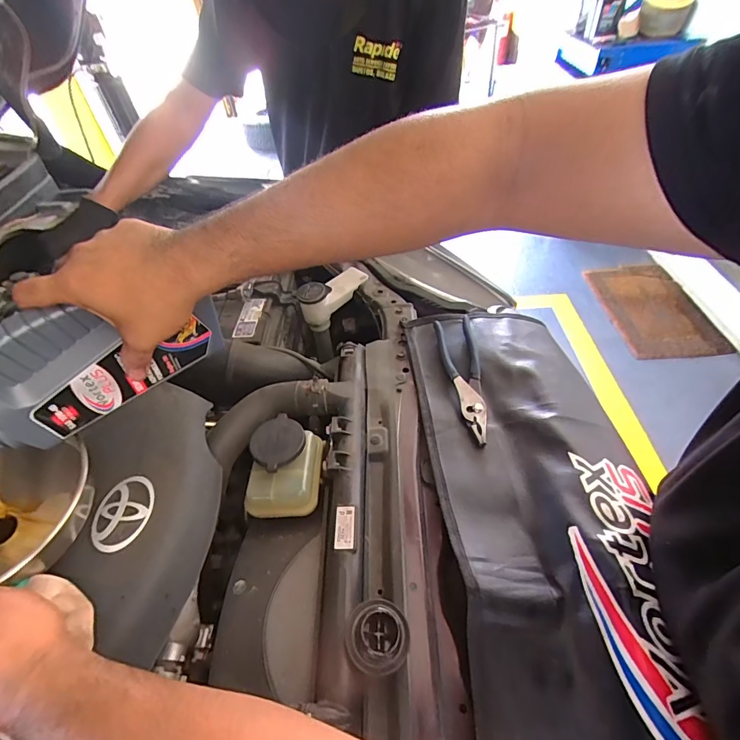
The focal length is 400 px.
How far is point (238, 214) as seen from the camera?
0.29 meters

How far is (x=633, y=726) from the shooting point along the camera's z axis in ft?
1.01

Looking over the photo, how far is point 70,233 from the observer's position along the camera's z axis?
706mm

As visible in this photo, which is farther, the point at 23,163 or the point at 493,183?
the point at 23,163

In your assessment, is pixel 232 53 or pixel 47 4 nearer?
pixel 47 4

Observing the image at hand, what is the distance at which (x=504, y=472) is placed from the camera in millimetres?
476

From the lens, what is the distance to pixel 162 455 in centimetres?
44.4

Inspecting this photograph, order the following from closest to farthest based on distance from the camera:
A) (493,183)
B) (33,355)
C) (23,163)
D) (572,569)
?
(493,183) < (33,355) < (572,569) < (23,163)

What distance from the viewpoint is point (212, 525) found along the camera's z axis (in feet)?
1.43

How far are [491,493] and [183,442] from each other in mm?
357

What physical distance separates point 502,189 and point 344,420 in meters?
0.33

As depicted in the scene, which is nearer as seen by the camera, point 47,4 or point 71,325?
point 71,325

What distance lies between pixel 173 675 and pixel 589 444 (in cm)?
50.5

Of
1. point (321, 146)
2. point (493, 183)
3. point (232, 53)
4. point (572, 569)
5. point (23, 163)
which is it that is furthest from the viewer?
point (321, 146)

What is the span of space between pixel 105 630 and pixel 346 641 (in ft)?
0.66

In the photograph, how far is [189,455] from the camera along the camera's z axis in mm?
460

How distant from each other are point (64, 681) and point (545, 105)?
18.34 inches

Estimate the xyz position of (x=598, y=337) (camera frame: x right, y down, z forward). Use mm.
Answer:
(1100, -159, 1948)

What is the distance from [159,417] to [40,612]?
0.23m

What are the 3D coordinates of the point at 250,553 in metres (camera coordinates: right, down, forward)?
(-0.131, 0.202, 0.447)

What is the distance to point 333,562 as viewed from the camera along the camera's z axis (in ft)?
1.32

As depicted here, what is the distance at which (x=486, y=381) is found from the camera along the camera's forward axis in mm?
549

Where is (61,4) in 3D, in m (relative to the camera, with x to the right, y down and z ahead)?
(-0.494, -0.585, 0.648)
